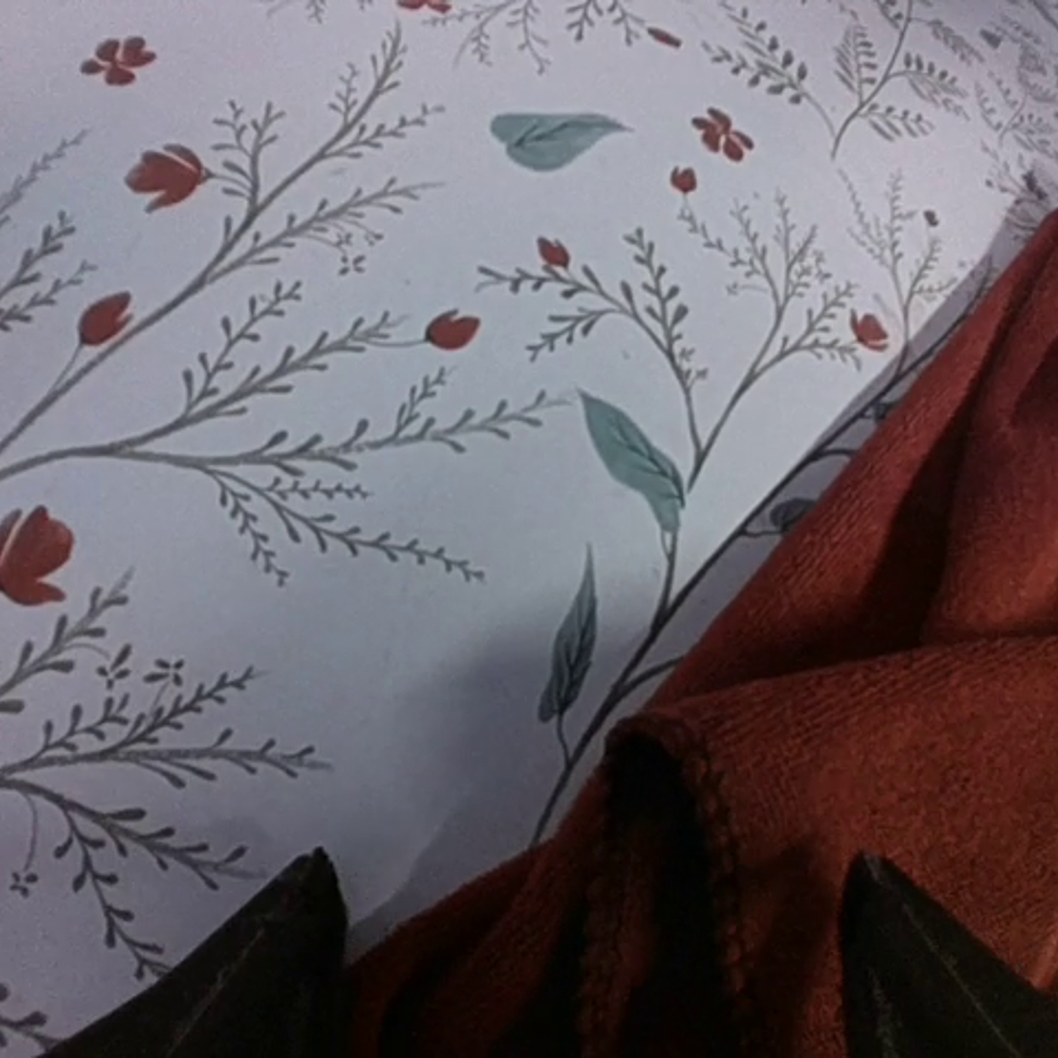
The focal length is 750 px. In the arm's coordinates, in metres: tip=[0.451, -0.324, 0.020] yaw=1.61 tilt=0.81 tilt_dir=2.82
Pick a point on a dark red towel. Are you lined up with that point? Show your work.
Dark red towel: pixel (955, 684)
Spot straight below the gripper: (590, 899)
Error right in the image ~ 0.057 m
Error up in the image ~ 0.029 m
Image right, in the arm's axes = (cos(yaw), sin(yaw)) = (cos(1.61), sin(1.61)) = (-0.039, 0.999)
Image up, in the arm's axes = (-sin(yaw), cos(yaw)) = (-0.999, -0.039)
Move = error right * image right + error up * image up = 0.057 * (-0.039, 0.999) + 0.029 * (-0.999, -0.039) = (-0.031, 0.056) m
Goal = tip + move = (0.451, -0.324) + (-0.031, 0.056) = (0.420, -0.268) m
Distance to move = sqrt((-0.031)**2 + 0.056**2) = 0.064 m
Lined up (within 0.02 m)? 0.064 >= 0.02, so no
